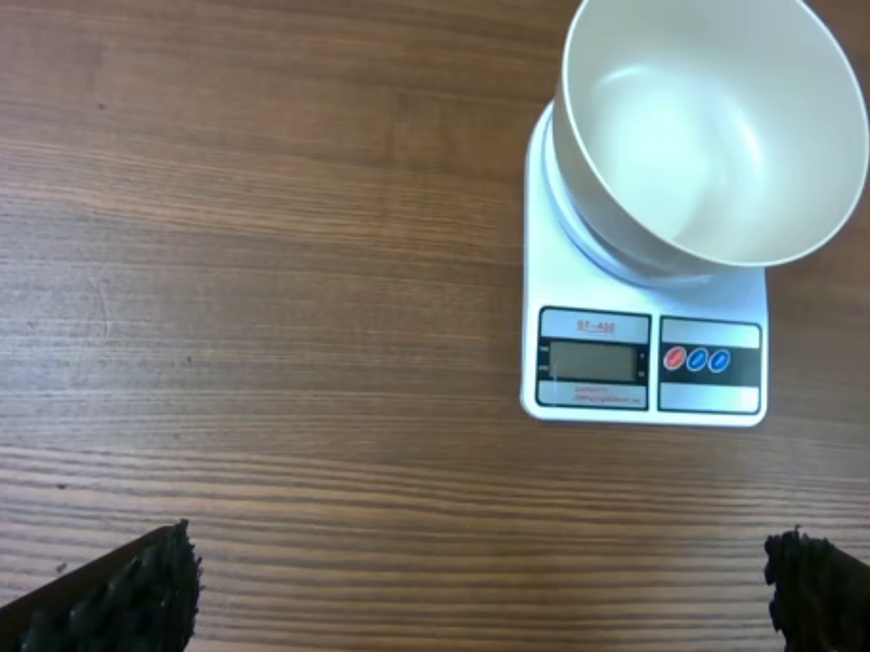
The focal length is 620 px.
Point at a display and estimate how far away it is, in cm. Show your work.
Position in the image: (580, 362)
Edges: (549, 359), (635, 363)
Size in the image = √((635 - 549)² + (363 - 359)²) = 86 px
Actual size ≈ 5.1 cm
Distance = focal length × actual size / size in the image = 620 × 5.1 / 86 = 36.8 cm
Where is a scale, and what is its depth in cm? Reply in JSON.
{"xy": [643, 345], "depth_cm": 35.6}
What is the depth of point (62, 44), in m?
0.334
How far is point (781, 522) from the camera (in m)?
0.379
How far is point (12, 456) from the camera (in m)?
0.293
